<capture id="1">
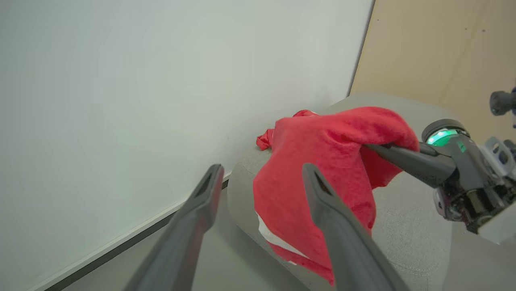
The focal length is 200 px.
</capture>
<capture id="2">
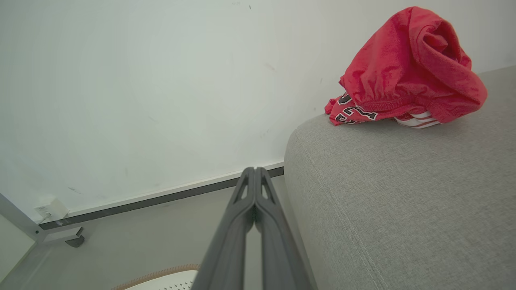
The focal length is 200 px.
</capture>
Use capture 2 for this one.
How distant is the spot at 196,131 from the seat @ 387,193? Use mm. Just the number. 626
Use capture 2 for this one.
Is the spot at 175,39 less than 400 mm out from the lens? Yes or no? no
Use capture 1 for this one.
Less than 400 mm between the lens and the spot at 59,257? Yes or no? no
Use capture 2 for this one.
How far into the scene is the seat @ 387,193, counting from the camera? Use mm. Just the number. 239
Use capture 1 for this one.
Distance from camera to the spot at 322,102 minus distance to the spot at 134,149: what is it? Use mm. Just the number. 844
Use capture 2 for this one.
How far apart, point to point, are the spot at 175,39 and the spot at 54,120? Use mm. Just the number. 520
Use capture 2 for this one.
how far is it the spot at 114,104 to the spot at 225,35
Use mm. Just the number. 424
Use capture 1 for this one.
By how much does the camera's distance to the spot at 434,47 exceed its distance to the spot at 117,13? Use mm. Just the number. 739
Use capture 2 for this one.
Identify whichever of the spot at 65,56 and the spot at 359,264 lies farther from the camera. spot at 65,56
